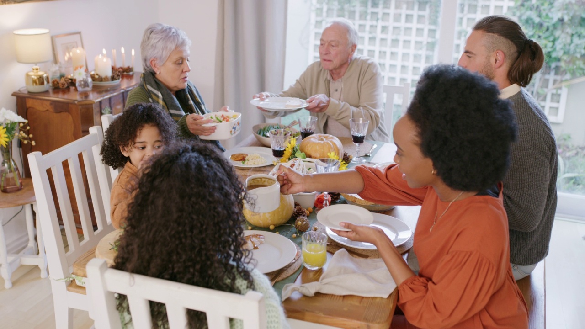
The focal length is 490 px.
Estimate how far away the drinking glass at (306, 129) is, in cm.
228.1
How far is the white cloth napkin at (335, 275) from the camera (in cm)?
127.1
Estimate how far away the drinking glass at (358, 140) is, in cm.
218.6
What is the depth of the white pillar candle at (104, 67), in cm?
304.5
